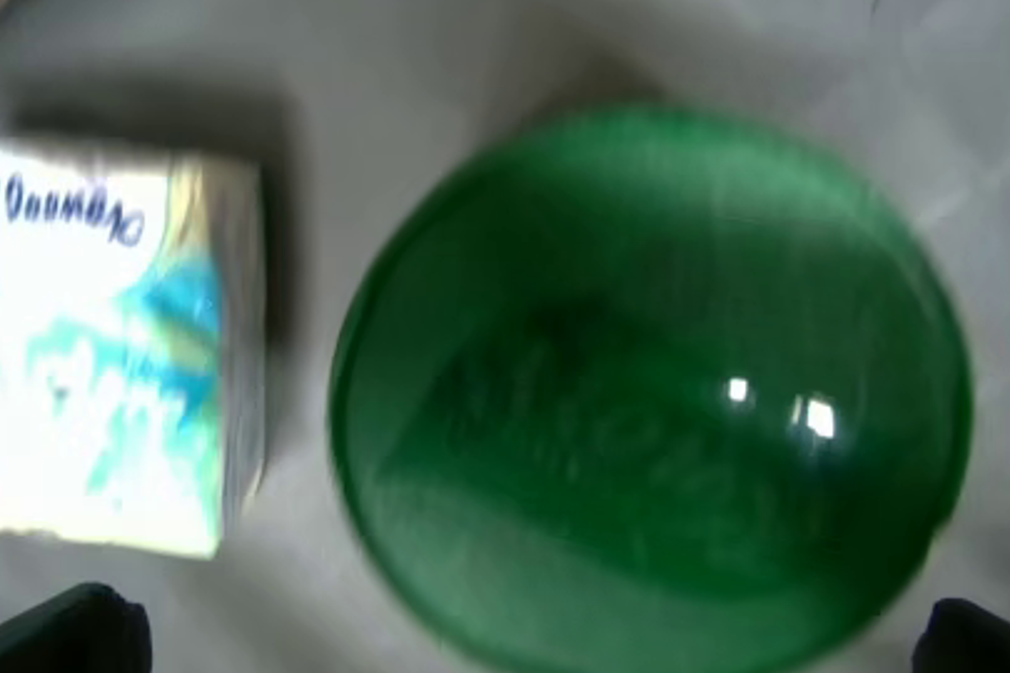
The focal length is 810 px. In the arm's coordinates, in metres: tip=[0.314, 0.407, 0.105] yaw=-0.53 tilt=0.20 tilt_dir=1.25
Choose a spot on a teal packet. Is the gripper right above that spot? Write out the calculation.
Teal packet: at (98, 262)
Spot straight below the gripper: (516, 635)
Offset right in the picture ≈ -0.074 m
Offset up in the picture ≈ 0.035 m
Picture right, in the arm's axes = (cos(yaw), sin(yaw)) = (cos(-0.53), sin(-0.53)) = (0.863, -0.506)
Picture up, in the arm's axes = (-sin(yaw), cos(yaw)) = (0.506, 0.863)
Move = offset right × picture right + offset up × picture up = -0.074 × (0.863, -0.506) + 0.035 × (0.506, 0.863) = (-0.046, 0.068) m
Goal = tip + move = (0.314, 0.407) + (-0.046, 0.068) = (0.268, 0.475) m
Distance to move = √((-0.046)² + 0.068²) = 0.082 m
Lined up (within 0.02 m)? 0.082 ≥ 0.02, so no
